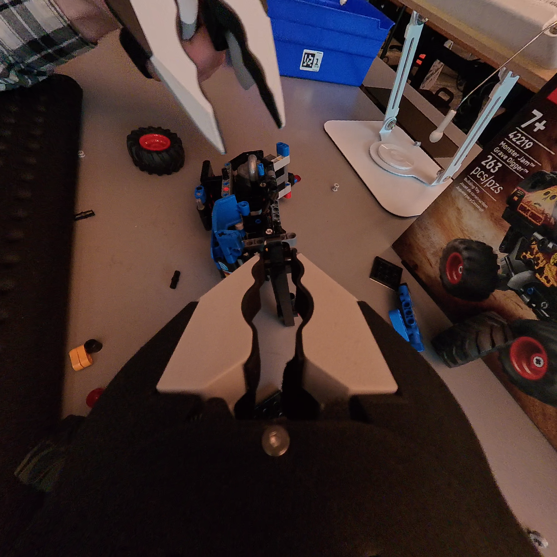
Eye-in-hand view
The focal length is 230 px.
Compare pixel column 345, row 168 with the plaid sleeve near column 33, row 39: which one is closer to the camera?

plaid sleeve near column 33, row 39

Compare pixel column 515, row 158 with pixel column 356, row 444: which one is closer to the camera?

pixel column 356, row 444

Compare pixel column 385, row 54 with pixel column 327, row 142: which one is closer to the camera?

pixel column 327, row 142

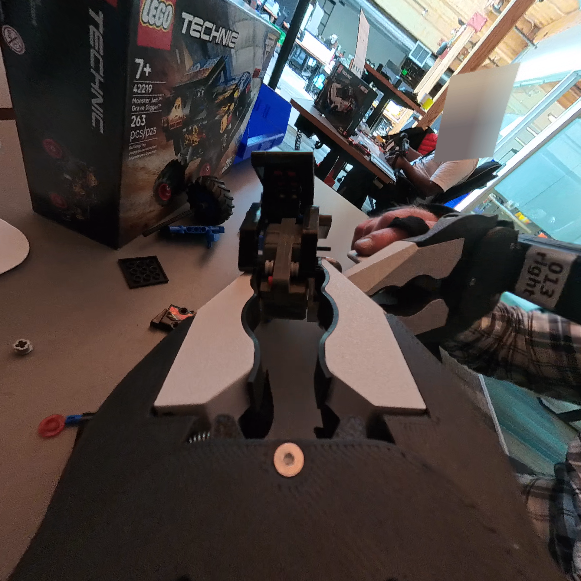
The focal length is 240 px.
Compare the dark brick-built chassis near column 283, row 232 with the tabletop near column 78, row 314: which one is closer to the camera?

dark brick-built chassis

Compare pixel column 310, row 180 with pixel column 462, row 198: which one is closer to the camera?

pixel column 310, row 180

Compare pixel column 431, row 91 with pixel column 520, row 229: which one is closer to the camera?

pixel column 520, row 229

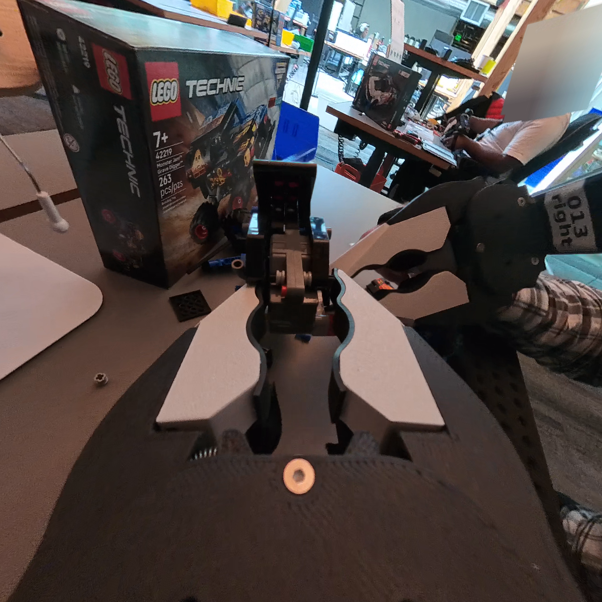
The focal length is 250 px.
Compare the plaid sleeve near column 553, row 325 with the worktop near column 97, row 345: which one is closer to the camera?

worktop

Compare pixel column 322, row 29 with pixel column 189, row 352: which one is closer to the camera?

pixel column 189, row 352

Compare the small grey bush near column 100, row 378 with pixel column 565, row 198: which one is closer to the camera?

pixel column 565, row 198

